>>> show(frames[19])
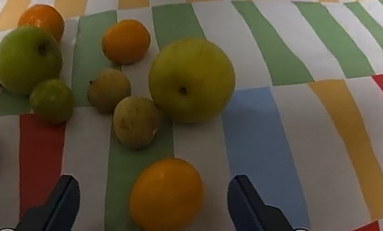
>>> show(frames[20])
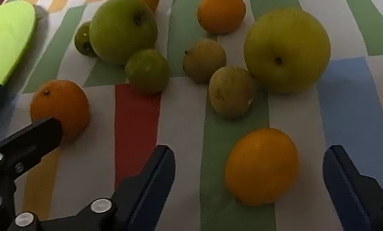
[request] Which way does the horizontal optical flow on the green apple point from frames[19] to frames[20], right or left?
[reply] right
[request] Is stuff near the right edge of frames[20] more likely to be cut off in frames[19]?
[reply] no
